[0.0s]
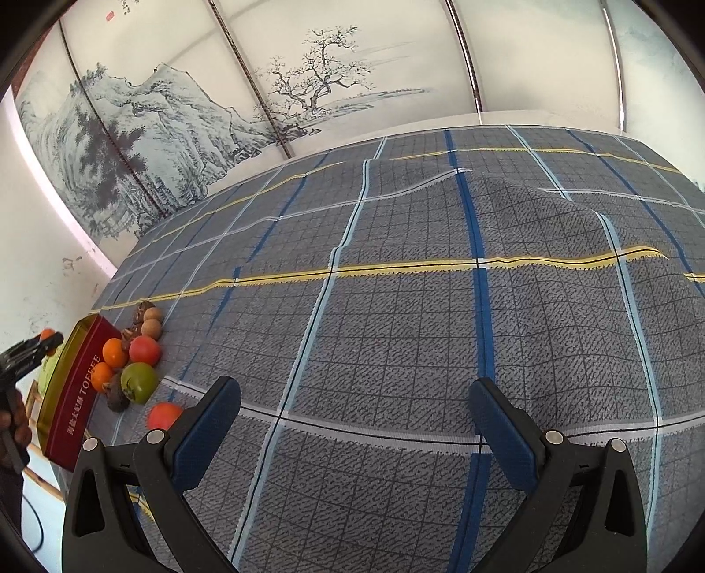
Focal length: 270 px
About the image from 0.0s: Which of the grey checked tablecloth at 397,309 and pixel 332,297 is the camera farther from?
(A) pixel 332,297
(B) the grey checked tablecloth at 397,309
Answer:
A
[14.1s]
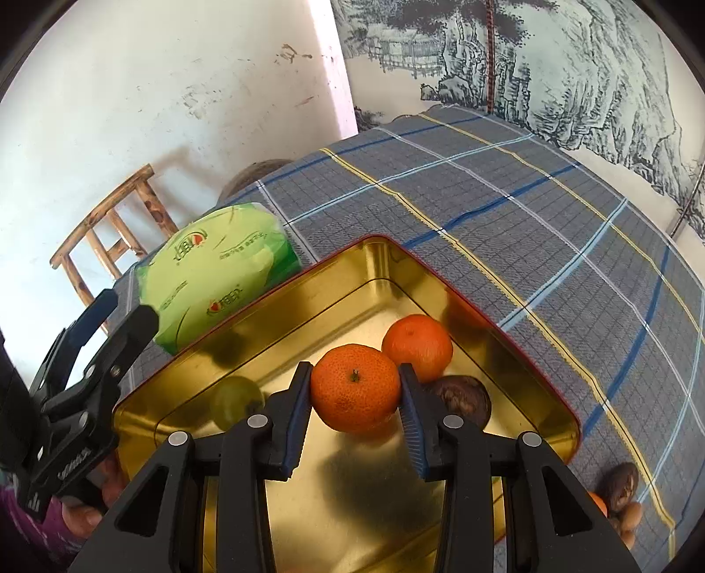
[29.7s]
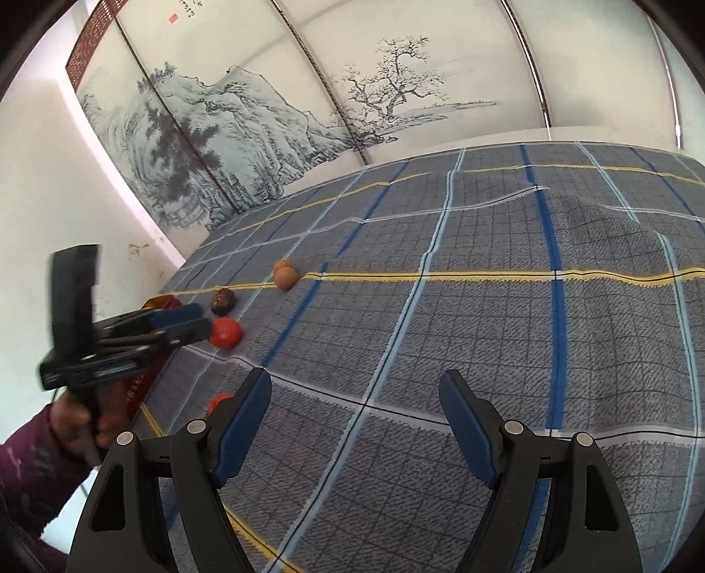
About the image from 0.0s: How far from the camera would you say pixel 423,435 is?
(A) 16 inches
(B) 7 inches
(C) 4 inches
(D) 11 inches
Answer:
C
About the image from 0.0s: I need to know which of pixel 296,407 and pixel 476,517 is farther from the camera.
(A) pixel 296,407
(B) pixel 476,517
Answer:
A
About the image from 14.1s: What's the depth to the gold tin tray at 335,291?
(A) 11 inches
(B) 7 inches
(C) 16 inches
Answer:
B
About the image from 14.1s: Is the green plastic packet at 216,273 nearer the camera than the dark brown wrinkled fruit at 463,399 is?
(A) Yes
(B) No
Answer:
B
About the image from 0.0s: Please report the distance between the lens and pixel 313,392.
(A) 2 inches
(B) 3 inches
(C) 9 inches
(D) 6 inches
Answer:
D
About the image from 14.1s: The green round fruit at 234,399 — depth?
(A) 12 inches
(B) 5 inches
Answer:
B
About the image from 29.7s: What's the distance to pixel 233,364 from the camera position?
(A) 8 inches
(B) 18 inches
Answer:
A
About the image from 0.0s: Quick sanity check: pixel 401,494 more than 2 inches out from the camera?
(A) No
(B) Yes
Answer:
B
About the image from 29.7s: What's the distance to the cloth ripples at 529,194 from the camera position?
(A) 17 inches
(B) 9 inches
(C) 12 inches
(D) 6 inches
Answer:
B
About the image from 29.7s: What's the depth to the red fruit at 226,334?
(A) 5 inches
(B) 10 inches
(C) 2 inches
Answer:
B
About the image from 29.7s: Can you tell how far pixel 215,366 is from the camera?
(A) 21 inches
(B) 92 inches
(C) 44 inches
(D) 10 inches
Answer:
D
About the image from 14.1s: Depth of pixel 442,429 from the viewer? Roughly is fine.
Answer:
3 inches
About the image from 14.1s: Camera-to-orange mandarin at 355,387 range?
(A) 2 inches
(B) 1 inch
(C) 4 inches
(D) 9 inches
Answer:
C
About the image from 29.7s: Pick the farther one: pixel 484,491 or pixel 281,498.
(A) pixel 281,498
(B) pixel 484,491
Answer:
A
